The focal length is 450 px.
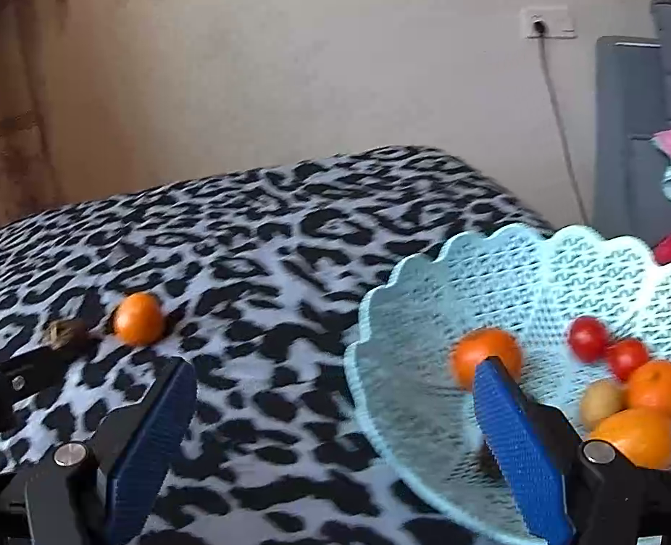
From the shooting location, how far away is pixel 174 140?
1.169 meters

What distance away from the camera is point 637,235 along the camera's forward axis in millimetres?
1069

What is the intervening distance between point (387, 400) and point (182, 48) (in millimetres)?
1169

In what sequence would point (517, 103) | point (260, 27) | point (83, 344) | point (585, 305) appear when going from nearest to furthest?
1. point (585, 305)
2. point (83, 344)
3. point (260, 27)
4. point (517, 103)

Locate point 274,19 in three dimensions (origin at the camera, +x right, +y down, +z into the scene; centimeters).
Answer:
(-15.9, -65.9, 102.3)

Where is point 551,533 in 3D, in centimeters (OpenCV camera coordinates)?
(4.1, 5.0, 6.7)

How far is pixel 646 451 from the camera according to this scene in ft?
0.470

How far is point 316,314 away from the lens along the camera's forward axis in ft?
1.026

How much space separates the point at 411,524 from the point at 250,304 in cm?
20.4

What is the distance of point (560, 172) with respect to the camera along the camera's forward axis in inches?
47.64

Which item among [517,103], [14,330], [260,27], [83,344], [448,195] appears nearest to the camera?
[83,344]

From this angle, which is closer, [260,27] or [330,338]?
[330,338]

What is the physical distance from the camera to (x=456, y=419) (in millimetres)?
217

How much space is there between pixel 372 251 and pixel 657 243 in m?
1.085

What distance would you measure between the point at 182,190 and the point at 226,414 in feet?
1.299

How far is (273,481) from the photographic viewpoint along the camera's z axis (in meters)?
0.200

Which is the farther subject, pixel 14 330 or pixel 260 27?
pixel 260 27

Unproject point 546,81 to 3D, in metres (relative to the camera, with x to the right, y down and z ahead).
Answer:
(0.615, -0.544, 1.101)

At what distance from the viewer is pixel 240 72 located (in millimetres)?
1088

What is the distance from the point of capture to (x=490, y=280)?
10.67 inches

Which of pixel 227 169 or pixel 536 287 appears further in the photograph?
pixel 227 169

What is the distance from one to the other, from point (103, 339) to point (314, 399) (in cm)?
18.2

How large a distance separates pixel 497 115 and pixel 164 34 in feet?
3.134
